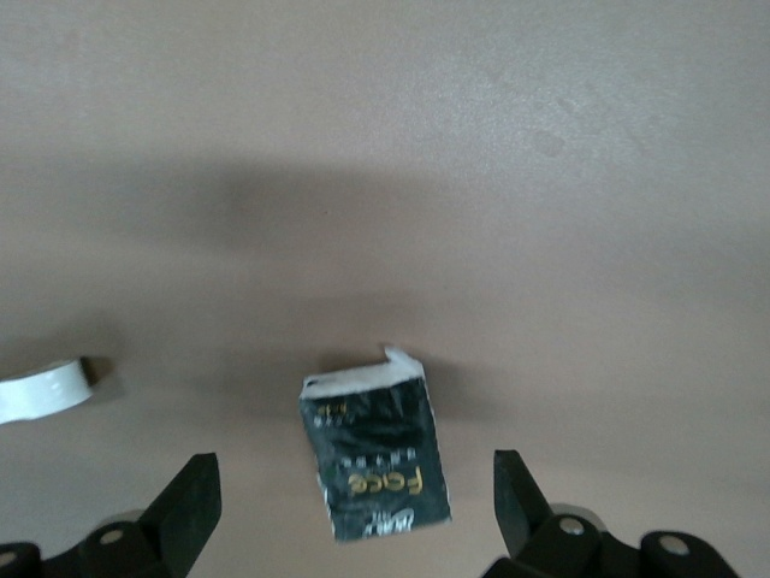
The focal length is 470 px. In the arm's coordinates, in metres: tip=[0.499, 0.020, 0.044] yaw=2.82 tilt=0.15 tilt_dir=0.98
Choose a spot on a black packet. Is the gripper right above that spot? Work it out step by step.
Black packet: at (375, 464)
Spot straight below the gripper: (362, 428)
Error right in the picture ≈ 0.005 m
Error up in the picture ≈ -0.015 m
Picture right, in the arm's axes = (cos(yaw), sin(yaw)) = (cos(2.82), sin(2.82)) = (-0.949, 0.316)
Picture up, in the arm's axes = (-sin(yaw), cos(yaw)) = (-0.316, -0.949)
Move = error right * picture right + error up * picture up = 0.005 * (-0.949, 0.316) + (-0.015) * (-0.316, -0.949) = (0.000, 0.016) m
Target = tip + move = (0.499, 0.020) + (0.000, 0.016) = (0.499, 0.036) m
Length of the move = sqrt(0.000^2 + 0.016^2) = 0.016 m
Lined up (within 0.02 m)? 0.016 < 0.02, so yes
